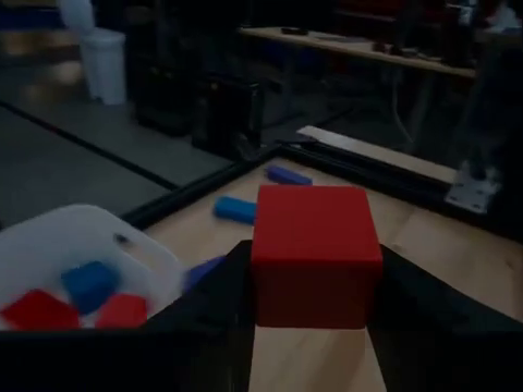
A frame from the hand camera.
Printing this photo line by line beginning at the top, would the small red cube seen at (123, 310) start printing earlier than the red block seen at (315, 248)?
no

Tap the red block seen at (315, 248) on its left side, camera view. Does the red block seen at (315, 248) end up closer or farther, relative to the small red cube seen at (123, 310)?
farther

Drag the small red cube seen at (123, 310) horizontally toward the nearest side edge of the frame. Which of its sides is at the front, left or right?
left

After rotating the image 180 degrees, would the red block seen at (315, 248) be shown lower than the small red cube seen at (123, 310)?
yes

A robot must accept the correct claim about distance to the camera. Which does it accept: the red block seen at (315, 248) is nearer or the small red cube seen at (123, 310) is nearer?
the red block is nearer

